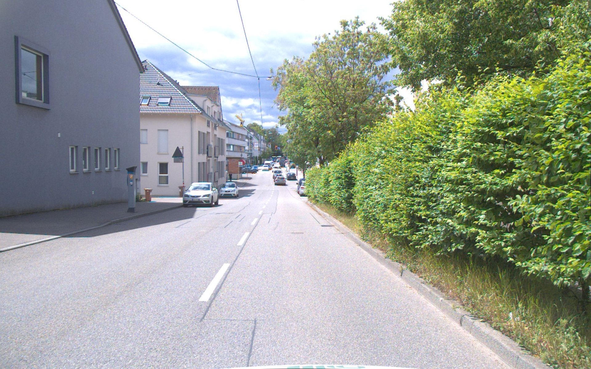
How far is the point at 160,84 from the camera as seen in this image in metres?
49.3

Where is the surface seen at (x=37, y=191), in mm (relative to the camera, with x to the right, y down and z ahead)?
(-10664, 371, 20179)

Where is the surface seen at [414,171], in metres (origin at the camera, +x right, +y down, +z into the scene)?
(1.78, -0.15, 7.71)

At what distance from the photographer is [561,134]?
3869mm

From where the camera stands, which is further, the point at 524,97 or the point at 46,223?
the point at 46,223

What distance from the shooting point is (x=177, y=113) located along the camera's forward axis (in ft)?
151

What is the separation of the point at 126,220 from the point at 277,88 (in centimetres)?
1610

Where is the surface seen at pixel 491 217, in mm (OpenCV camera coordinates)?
(2060, 370, 5357)

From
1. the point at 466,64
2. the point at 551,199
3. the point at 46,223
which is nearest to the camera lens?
the point at 551,199

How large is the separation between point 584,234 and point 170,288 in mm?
5535

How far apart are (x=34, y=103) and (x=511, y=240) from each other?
784 inches

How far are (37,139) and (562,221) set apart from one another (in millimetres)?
20826

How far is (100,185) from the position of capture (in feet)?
89.1

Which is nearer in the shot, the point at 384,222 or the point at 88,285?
the point at 88,285

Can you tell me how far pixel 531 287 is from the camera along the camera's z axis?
5189 mm

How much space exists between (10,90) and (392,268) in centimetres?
1592

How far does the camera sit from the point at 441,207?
677 cm

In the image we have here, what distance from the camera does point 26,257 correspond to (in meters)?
10.3

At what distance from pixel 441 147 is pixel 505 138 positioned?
174cm

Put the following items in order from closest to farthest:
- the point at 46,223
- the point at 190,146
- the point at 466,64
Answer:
the point at 466,64, the point at 46,223, the point at 190,146

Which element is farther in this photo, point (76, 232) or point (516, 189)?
point (76, 232)

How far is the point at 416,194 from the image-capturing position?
7.46 metres

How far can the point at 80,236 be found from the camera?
14422 mm
